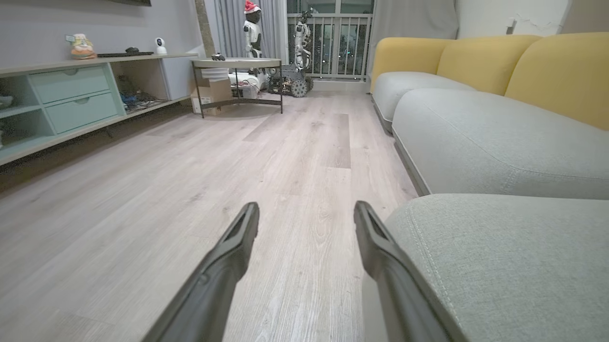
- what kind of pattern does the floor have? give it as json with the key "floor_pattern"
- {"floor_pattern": "wood grain planks"}
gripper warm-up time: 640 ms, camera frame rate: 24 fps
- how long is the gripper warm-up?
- 640 ms
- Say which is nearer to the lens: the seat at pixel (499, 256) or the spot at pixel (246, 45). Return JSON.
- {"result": "seat at pixel (499, 256)"}
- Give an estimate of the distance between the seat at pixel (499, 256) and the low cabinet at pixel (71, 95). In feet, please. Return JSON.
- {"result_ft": 6.0}
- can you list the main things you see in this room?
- there's a long sofa, a low cabinet with drawers, a small table, curtains, a window with a railing, and a humanoid figure in a red and white hat.
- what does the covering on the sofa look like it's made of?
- woven fabric
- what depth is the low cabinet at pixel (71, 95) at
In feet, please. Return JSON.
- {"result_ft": 4.1}
